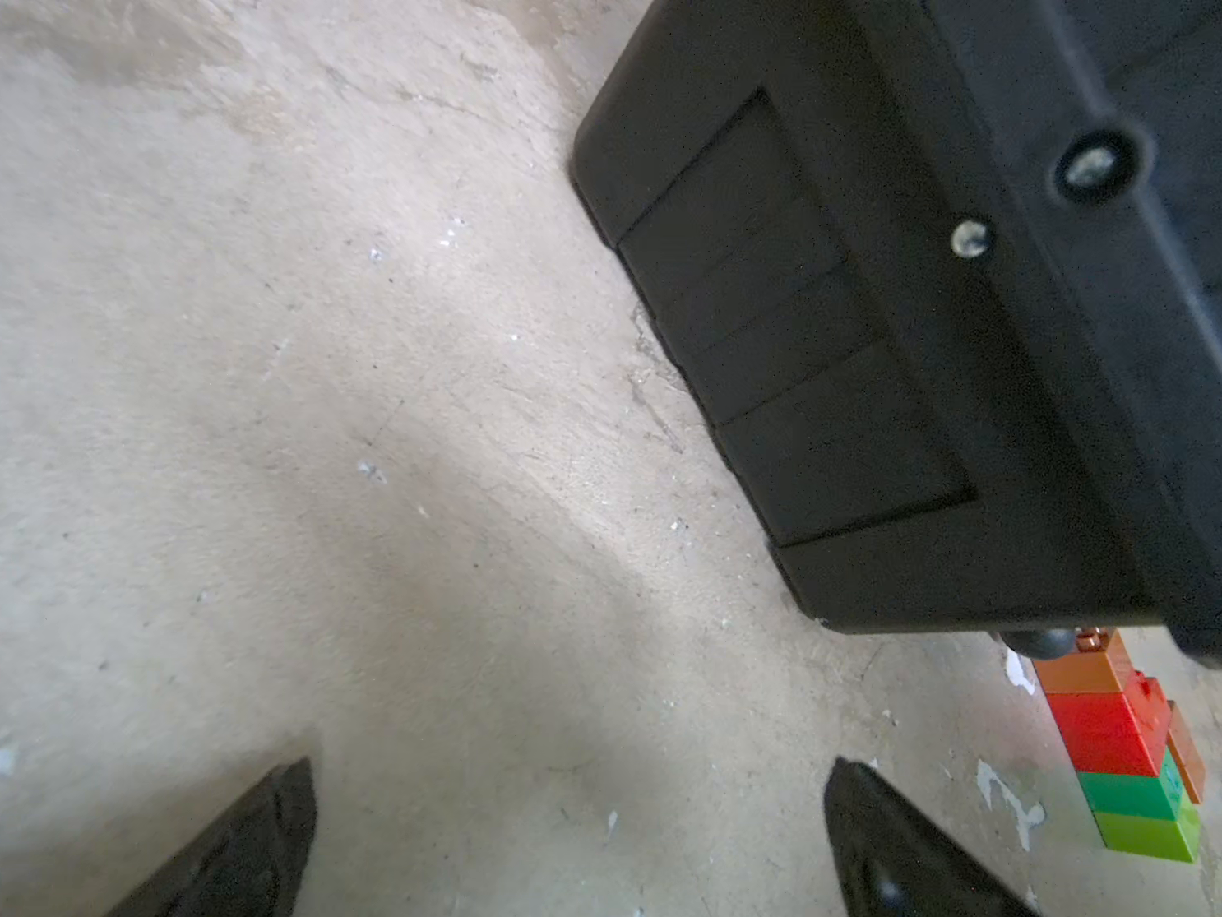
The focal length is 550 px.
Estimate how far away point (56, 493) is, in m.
0.09
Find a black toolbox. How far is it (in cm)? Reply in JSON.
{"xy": [989, 238], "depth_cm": 10.9}
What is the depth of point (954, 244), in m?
0.12
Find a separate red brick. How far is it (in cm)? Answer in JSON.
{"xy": [1110, 724], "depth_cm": 27.0}
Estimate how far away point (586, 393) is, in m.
0.16
